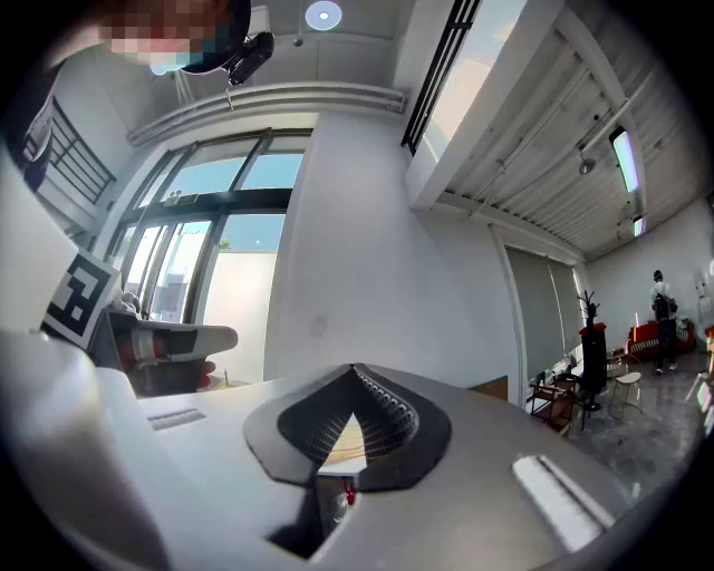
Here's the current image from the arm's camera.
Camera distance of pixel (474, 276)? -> Approx. 139.4 cm
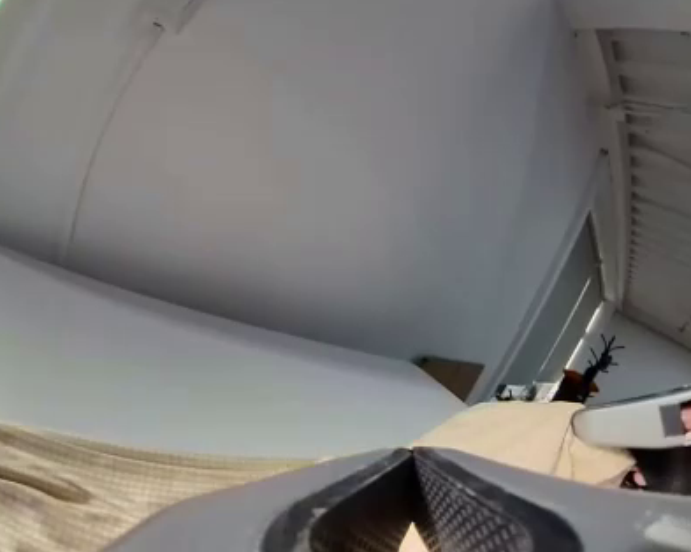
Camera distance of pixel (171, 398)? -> Approx. 27.4 cm
